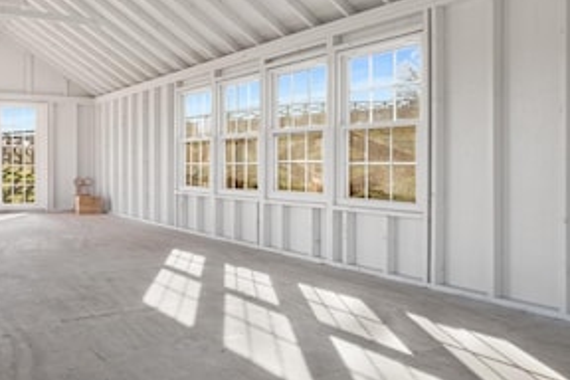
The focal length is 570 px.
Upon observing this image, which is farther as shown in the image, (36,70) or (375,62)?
(36,70)

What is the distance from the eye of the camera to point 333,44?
6574mm

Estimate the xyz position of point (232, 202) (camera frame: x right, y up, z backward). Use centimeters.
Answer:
(-85, -18, -872)

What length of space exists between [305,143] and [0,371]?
4.78 meters

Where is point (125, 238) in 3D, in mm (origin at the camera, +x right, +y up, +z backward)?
(-2524, -749, -8698)

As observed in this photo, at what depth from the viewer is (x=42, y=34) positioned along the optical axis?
35.8 ft

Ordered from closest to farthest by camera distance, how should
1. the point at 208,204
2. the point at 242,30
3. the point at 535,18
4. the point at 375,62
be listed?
the point at 535,18 → the point at 375,62 → the point at 242,30 → the point at 208,204

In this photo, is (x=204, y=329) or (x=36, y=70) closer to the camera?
(x=204, y=329)

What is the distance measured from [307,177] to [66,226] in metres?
5.11

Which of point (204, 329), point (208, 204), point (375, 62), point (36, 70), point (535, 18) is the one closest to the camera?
point (204, 329)

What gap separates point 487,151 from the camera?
5196 millimetres

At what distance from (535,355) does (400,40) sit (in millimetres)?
3319

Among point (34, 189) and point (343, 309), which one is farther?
point (34, 189)

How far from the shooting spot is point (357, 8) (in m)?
6.27

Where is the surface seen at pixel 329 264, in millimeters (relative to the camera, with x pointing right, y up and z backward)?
(465, -841, -6792)

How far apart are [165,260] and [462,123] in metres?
3.71

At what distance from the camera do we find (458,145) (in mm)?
5485

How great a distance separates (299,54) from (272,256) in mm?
2582

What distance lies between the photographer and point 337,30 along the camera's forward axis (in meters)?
6.45

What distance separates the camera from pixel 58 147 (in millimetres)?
12992

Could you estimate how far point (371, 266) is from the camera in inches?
251

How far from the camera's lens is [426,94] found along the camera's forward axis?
5.64m

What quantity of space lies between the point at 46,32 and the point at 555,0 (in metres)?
9.27
